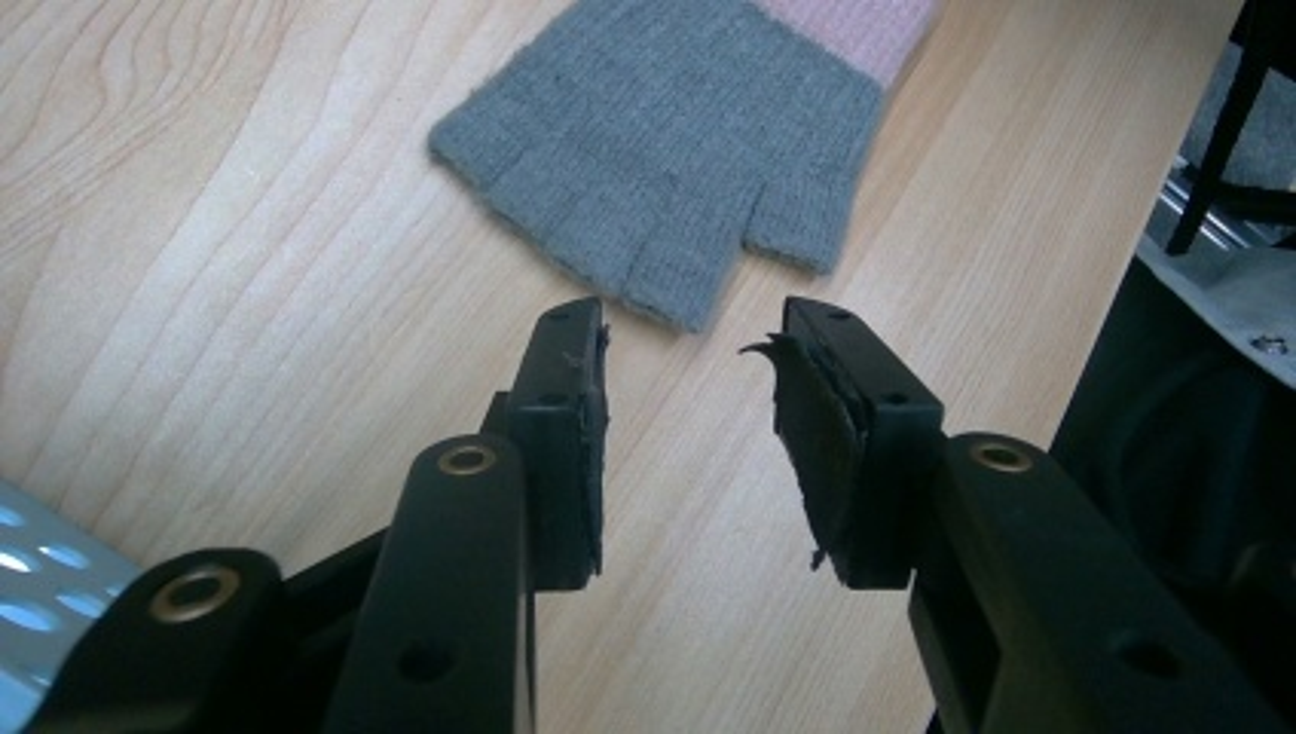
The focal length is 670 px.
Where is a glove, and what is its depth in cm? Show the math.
Pixel: (658, 142)
Edges: (450, 165), (860, 165)
Span in pixels = 860 - 450 = 410 px
Actual span ≈ 12.7 cm
Depth = focal length * actual span / span in pixels = 670 * 12.7 / 410 = 20.8 cm
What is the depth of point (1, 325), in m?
0.16
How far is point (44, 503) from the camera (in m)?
0.15
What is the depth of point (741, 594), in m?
0.18
